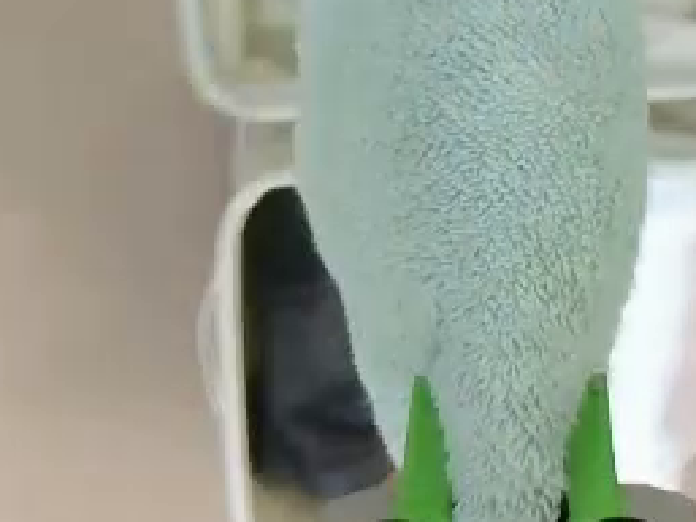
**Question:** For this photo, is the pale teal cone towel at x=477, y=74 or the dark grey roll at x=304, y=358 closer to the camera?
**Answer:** the pale teal cone towel

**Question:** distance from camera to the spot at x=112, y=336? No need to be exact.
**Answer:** 559 mm

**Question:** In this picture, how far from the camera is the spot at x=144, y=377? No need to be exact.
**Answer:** 570 mm

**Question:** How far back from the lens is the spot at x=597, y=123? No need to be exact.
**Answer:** 148 mm

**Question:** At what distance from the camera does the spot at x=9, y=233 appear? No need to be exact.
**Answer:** 530 mm

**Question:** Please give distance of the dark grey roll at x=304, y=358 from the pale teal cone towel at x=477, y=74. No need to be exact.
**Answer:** 344 mm

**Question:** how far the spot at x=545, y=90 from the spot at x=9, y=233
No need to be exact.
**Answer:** 443 mm

